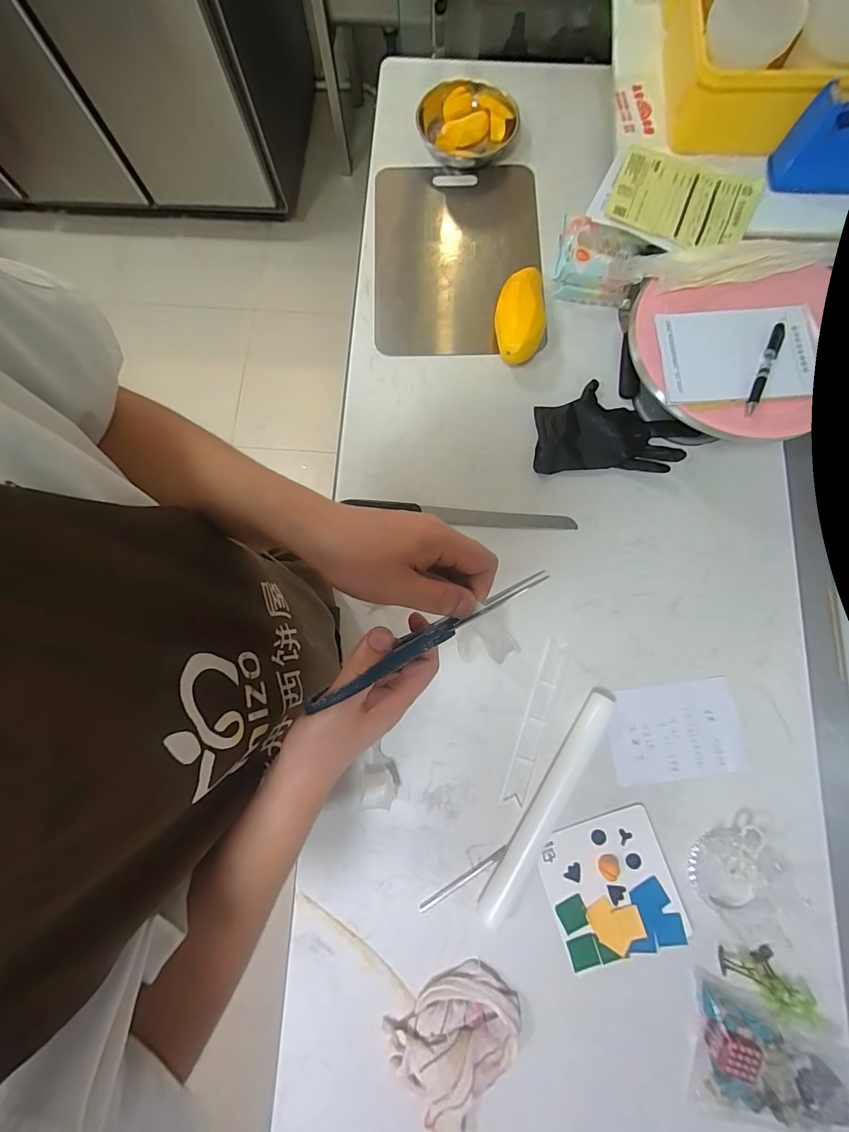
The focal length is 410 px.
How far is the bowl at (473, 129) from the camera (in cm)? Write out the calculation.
Edges: (416, 124), (519, 124)
Real size ≈ 18.7 cm
Size in the image = 519 - 416 = 103 px
Distance from the camera = focal length × real size / size in the image = 410 × 18.7 / 103 = 74.4 cm
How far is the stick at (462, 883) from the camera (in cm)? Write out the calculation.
Edges: (419, 910), (504, 851)
Real size ≈ 14.1 cm
Size in the image = √((504 - 419)² + (910 - 851)²) = 103 px
Distance from the camera = focal length × real size / size in the image = 410 × 14.1 / 103 = 56.1 cm
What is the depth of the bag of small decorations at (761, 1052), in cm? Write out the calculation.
Edges: (699, 975), (848, 1131)
Real size ≈ 26.1 cm
Size in the image = √((848 - 699)² + (1131 - 975)²) = 216 px
Distance from the camera = focal length × real size / size in the image = 410 × 26.1 / 216 = 49.5 cm
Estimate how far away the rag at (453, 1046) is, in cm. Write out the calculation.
Edges: (468, 959), (467, 1131)
Real size ≈ 20.9 cm
Size in the image = √((468 - 467)² + (1131 - 959)²) = 172 px
Distance from the camera = focal length × real size / size in the image = 410 × 20.9 / 172 = 49.8 cm
